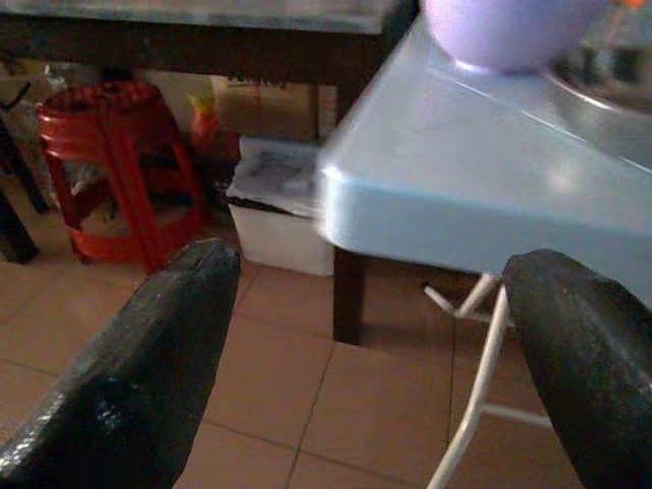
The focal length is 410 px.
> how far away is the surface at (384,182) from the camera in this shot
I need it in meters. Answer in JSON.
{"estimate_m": 0.201}
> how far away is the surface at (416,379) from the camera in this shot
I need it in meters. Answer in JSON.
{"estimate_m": 0.933}
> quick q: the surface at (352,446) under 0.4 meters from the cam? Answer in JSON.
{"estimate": false}
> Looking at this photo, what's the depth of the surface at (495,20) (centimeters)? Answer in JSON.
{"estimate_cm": 30.0}
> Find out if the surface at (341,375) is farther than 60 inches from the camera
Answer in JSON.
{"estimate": false}
